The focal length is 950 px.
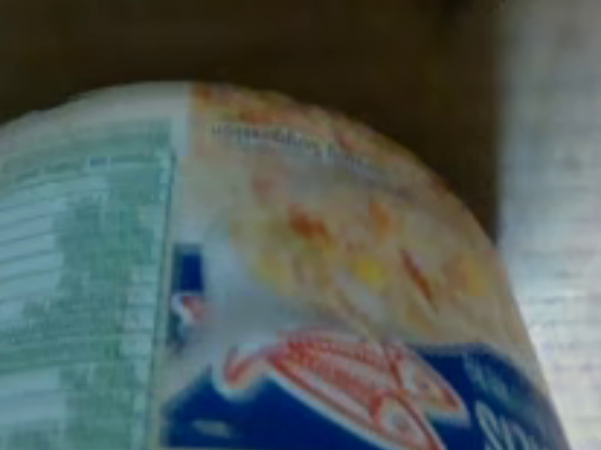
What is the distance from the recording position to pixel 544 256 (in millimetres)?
104

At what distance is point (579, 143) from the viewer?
9.4cm

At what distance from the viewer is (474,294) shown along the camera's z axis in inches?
3.23

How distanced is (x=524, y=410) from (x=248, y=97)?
0.04 metres

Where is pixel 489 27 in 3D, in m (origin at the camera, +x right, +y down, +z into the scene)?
(0.017, -0.018, 0.085)

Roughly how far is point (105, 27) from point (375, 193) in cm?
2.8

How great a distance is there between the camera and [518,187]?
9.7 cm

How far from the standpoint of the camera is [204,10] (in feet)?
0.27

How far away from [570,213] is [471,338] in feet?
0.10

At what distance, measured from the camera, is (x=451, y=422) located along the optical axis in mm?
67

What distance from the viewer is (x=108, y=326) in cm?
6.4

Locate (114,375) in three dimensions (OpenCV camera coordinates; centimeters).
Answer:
(-1.2, 1.0, 6.1)

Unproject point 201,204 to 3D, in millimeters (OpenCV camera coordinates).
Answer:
(-8, -2, 73)

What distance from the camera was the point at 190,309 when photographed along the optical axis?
66 mm

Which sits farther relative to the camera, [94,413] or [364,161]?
[364,161]

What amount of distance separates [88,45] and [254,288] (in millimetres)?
30

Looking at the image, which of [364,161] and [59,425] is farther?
[364,161]

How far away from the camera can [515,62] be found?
8.8cm

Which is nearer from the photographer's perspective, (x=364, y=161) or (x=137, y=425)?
(x=137, y=425)

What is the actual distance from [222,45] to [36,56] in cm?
1.7
